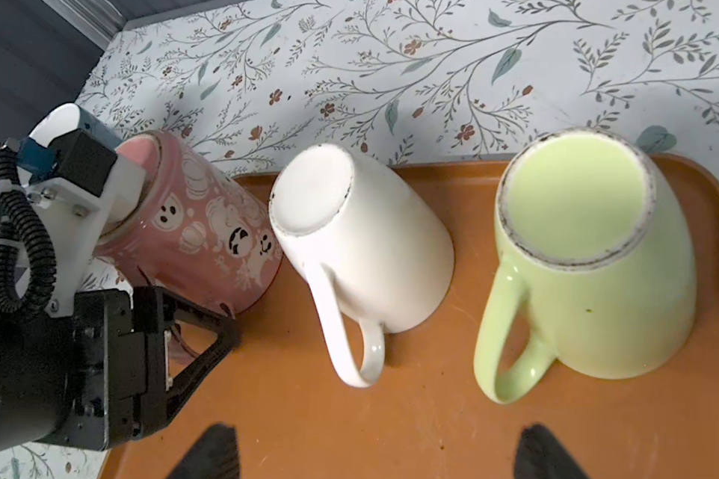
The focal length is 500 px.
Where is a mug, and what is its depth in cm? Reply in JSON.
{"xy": [365, 242], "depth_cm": 25.1}
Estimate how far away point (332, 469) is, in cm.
28.6
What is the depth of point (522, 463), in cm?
9.2
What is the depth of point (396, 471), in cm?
26.9
